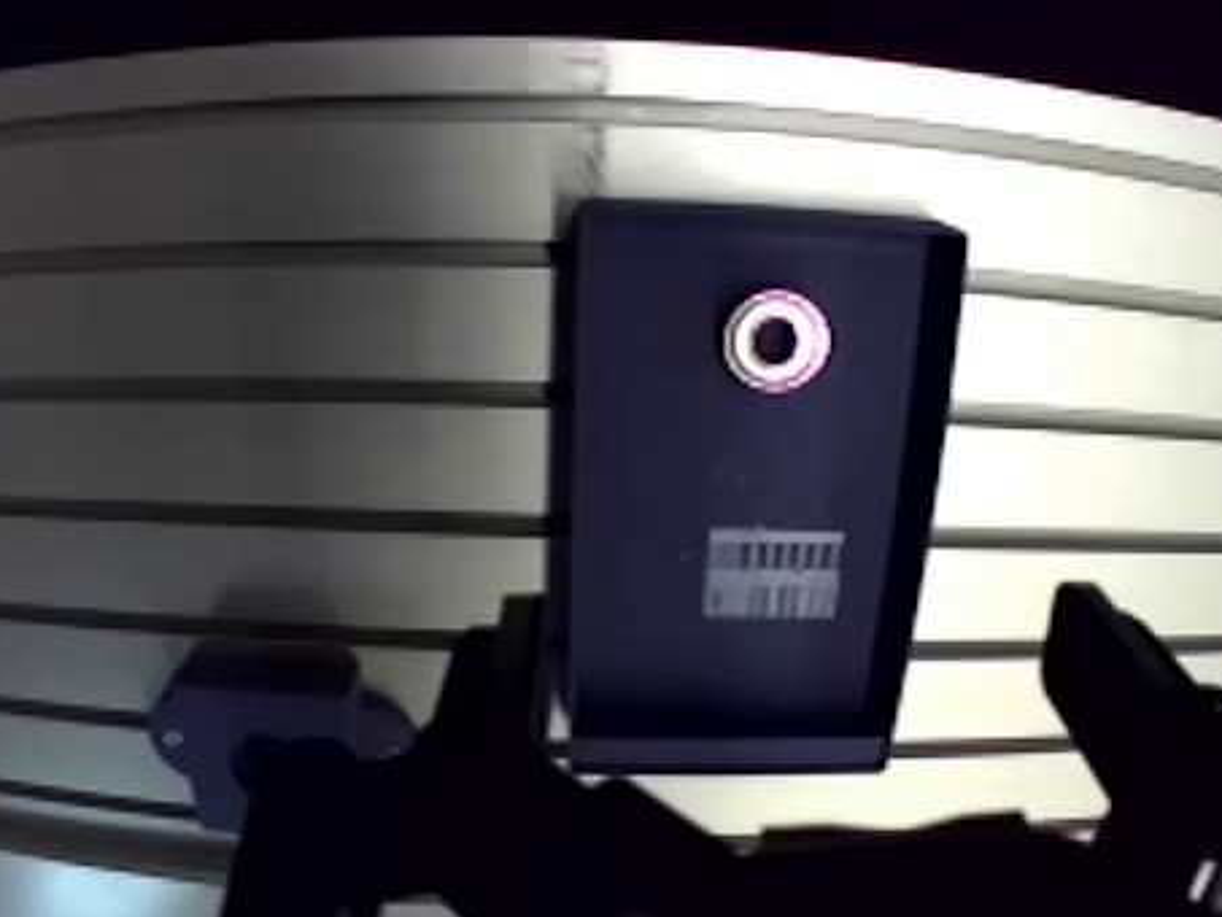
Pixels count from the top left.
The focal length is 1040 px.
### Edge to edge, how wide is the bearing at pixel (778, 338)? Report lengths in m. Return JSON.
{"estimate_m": 0.035}

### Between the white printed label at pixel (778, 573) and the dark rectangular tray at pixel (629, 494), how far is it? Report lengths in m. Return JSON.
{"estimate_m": 0.064}

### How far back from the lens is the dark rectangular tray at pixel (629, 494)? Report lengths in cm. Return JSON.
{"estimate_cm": 36.9}

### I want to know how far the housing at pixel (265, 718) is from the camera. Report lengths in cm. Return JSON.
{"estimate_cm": 38.2}

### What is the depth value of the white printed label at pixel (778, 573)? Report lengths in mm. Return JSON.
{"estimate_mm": 382}

